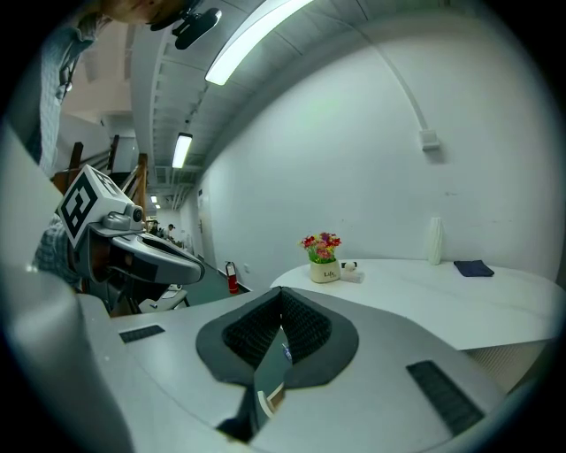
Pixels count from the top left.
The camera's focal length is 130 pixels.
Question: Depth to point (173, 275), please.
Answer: Its depth is about 0.108 m.

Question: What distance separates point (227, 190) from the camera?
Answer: The camera is 1.822 m from point (227, 190).

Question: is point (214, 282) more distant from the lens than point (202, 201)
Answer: No.

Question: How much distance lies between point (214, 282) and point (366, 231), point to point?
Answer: My estimate is 2.437 m.

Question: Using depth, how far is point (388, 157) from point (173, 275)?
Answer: Straight line: 0.870 m.

